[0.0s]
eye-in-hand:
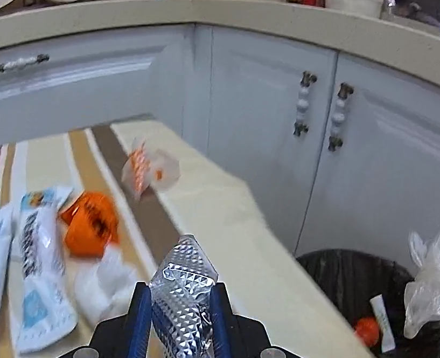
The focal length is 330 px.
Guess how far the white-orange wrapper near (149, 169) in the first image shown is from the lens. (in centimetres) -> 29.0
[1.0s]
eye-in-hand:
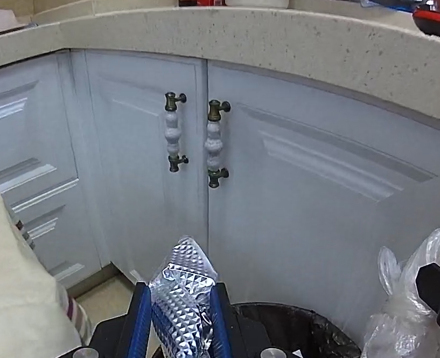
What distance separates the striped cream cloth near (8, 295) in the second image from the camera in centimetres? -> 20.4
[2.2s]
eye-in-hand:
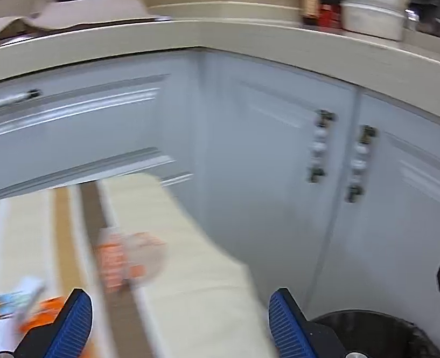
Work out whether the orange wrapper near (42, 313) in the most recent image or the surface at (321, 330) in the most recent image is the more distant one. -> orange wrapper near (42, 313) in the most recent image
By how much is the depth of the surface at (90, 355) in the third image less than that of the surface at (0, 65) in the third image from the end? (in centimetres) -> 32.3
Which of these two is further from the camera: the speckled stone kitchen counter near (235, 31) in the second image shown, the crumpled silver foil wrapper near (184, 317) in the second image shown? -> speckled stone kitchen counter
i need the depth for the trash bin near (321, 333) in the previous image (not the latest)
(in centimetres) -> 38.2
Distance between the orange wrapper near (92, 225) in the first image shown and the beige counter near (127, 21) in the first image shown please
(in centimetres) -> 56.7
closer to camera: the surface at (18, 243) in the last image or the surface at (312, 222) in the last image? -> surface at (18, 243) in the last image
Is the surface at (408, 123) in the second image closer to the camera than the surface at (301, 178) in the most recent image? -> yes
